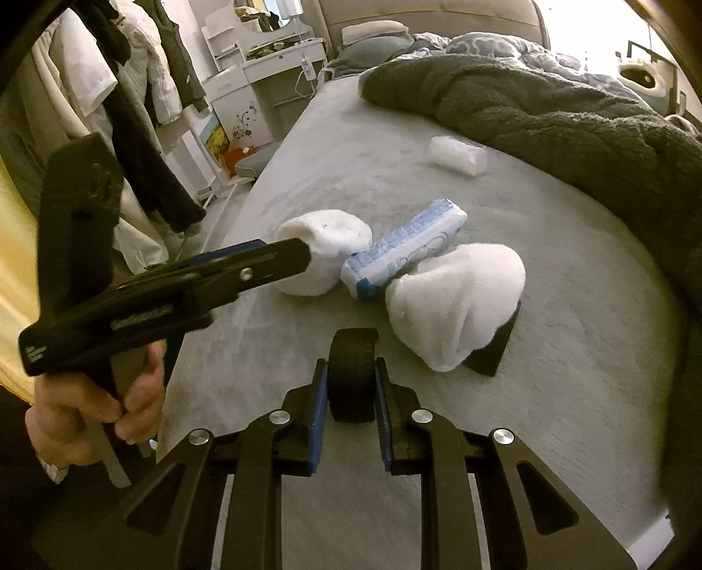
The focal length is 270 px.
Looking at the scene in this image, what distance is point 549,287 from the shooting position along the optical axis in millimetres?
143

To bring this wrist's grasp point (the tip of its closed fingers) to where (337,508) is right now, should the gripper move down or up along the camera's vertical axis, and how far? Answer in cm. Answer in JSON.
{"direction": "down", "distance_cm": 6.7}

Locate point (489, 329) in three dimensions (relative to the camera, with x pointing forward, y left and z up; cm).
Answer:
(9.5, -5.4, -1.3)

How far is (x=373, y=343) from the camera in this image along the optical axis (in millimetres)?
120

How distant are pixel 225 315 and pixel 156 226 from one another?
712 mm

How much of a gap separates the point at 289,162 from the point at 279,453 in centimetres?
38.2

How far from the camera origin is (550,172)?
0.204 m

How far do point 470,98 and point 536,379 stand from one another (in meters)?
0.331

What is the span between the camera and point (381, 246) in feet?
0.429

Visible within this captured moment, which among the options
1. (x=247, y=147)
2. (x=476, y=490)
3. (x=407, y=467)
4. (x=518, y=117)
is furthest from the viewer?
(x=247, y=147)

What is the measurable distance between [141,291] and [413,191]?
228 mm

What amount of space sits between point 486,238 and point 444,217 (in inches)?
2.86

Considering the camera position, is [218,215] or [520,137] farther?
[218,215]

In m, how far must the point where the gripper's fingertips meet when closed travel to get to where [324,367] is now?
0.023

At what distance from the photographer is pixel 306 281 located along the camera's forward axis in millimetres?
163

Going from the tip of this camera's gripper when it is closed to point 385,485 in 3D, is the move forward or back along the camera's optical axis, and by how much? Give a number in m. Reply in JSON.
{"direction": "back", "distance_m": 0.025}

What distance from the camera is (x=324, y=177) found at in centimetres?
29.1

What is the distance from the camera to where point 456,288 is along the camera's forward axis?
10.1 cm

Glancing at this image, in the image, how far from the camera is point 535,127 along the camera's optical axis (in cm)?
19.8

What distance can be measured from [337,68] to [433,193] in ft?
3.581

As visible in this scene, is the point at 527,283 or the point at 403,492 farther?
the point at 527,283

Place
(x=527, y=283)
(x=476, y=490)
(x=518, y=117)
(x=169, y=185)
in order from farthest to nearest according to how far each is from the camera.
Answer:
1. (x=169, y=185)
2. (x=518, y=117)
3. (x=527, y=283)
4. (x=476, y=490)

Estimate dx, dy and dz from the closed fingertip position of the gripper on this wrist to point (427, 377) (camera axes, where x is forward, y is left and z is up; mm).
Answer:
(5, -39, -7)

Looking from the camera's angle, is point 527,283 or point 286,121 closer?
point 527,283

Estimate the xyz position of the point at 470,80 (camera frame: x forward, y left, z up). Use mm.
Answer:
(243, -158, 283)

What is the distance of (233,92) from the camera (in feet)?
3.846

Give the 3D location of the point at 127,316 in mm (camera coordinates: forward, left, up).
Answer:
(73, 81, -8)
